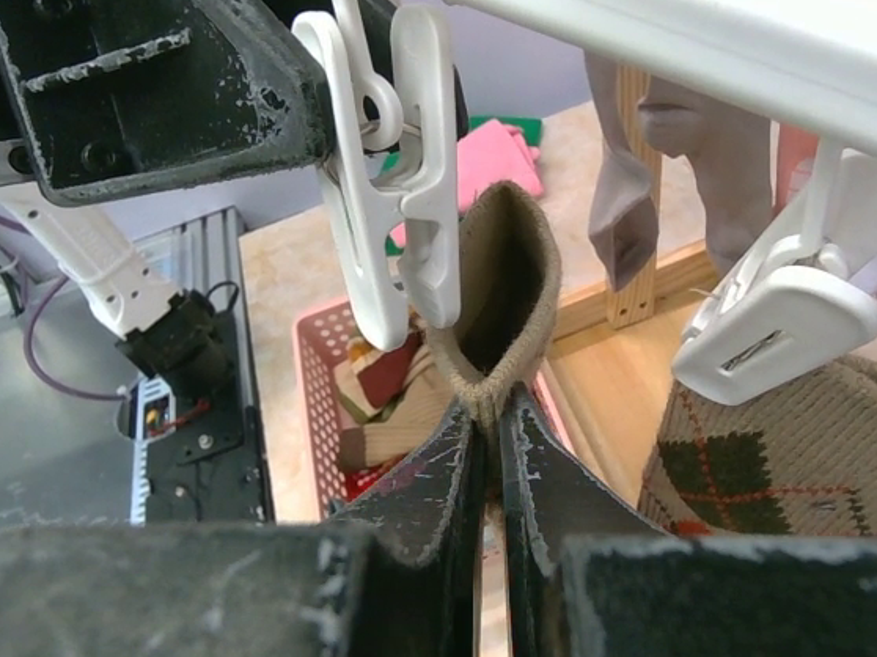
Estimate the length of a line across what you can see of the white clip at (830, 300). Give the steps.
True size ≈ 2.4 cm
Opposite edges: (753, 244), (876, 334)
Size in pixels = √((876 - 753)² + (334 - 244)²) = 152 px
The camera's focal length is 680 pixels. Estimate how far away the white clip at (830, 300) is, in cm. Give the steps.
Depth = focal length · true size / size in pixels = 680 · 2.4 / 152 = 10.7 cm
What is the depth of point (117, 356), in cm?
80.2
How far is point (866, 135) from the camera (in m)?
0.079
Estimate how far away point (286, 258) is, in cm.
87.1
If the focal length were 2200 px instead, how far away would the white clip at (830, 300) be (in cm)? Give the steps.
Depth = focal length · true size / size in pixels = 2200 · 2.4 / 152 = 34.7 cm
